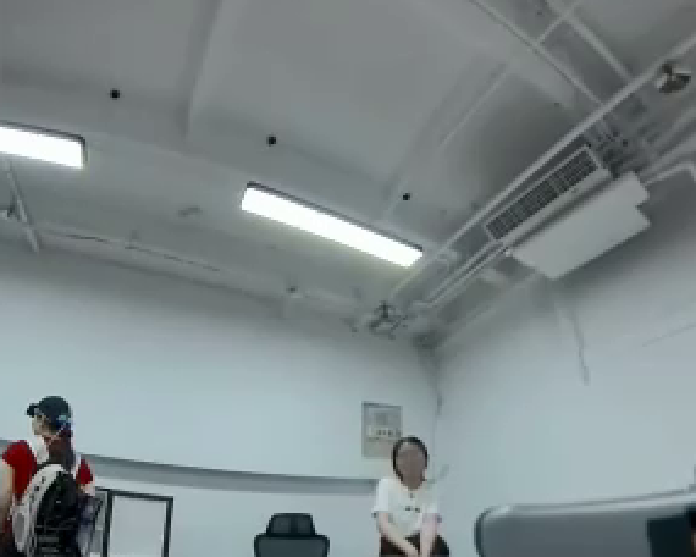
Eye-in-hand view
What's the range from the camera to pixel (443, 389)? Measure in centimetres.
I'd estimate 367.1 cm.
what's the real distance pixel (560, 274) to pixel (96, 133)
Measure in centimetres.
approx 328.3 cm
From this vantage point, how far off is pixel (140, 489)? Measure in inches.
About 91.9 in from the camera.
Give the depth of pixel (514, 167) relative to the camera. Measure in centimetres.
It's about 258.1 cm away.
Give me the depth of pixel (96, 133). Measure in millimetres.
The camera is 2132 mm from pixel (96, 133).
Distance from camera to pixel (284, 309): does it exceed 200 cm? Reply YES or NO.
YES
